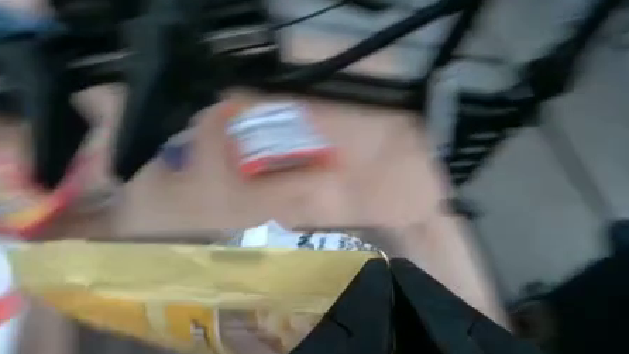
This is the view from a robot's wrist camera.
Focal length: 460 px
**Question:** How far does the surface at (380, 69) lie from the point of view of this shot?
**Answer:** 871 millimetres

**Question:** Which is nearest the camera out of the surface at (436, 171) and the surface at (270, 165)?
**Answer:** The surface at (270, 165)

**Question:** Is the surface at (399, 184) less than 400 millimetres out from the lens? Yes or no?
**Answer:** No

**Question:** Give me the depth of the surface at (466, 333).
**Answer:** 66 millimetres

